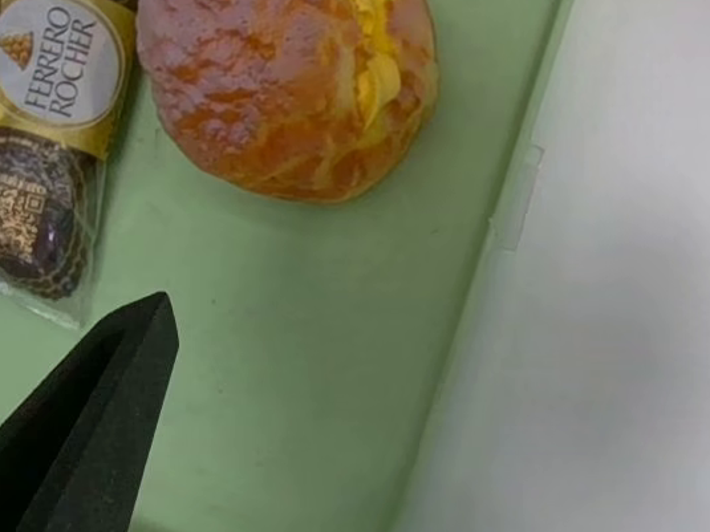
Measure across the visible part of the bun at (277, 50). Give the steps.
Physical size ≈ 7.4 cm
Endpoints: (137, 50), (437, 50)
Size in the image = 437 - 137 = 300 px
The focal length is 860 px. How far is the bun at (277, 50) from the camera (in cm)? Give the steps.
Depth = focal length × physical size / size in the image = 860 × 7.4 / 300 = 21.2 cm
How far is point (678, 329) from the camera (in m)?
0.23
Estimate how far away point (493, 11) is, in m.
0.25
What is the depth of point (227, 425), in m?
0.24
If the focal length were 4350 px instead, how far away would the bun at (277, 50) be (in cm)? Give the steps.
Depth = focal length × physical size / size in the image = 4350 × 7.4 / 300 = 107.3 cm
